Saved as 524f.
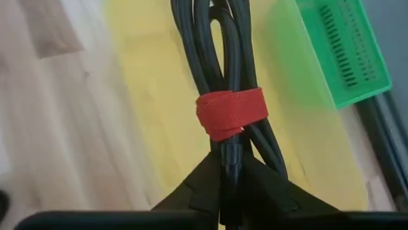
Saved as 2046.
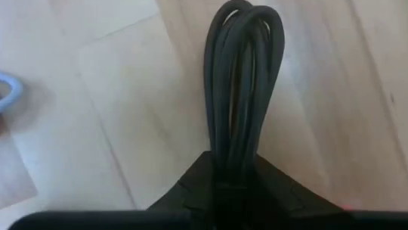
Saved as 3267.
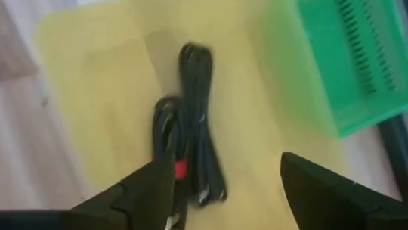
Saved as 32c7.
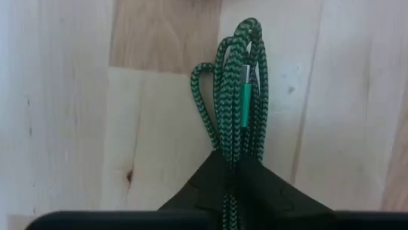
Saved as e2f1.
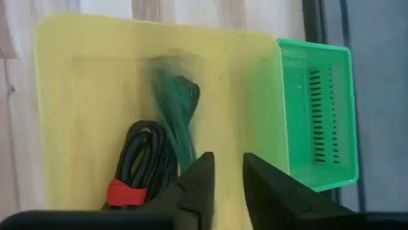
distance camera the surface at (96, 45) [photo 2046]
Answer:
0.108 metres.
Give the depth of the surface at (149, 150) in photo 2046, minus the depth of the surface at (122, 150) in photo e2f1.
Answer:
-0.094 metres.
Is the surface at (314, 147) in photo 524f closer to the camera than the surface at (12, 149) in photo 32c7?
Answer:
No.
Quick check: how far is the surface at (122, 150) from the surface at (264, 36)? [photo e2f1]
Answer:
0.155 metres.
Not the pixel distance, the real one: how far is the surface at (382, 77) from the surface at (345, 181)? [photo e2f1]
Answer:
2.000 metres.
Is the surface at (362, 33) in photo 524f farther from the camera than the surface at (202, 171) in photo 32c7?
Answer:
Yes.
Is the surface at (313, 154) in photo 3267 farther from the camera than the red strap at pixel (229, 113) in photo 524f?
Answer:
Yes.
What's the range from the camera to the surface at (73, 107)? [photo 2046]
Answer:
0.112 metres.
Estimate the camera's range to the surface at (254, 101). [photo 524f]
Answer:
0.086 metres.
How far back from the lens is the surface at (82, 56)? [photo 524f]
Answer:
0.239 metres.
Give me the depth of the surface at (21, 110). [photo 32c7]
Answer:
0.101 metres.
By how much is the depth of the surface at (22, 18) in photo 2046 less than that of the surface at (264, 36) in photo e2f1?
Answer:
0.105 metres.
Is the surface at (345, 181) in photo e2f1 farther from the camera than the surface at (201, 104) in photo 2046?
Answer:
Yes.
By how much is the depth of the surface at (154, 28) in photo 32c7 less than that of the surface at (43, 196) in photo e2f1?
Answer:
0.098 metres.
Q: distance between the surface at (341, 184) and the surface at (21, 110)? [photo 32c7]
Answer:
0.139 metres.
